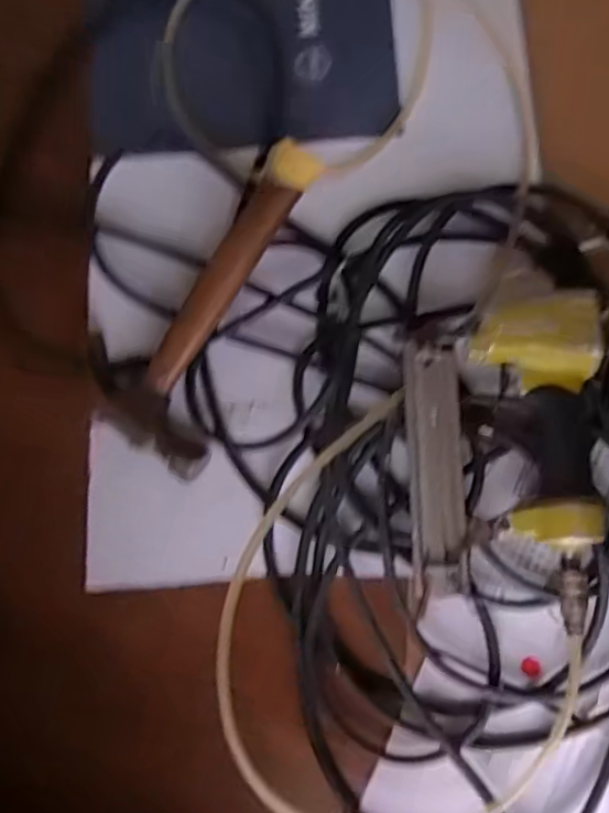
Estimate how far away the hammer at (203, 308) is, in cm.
61.7
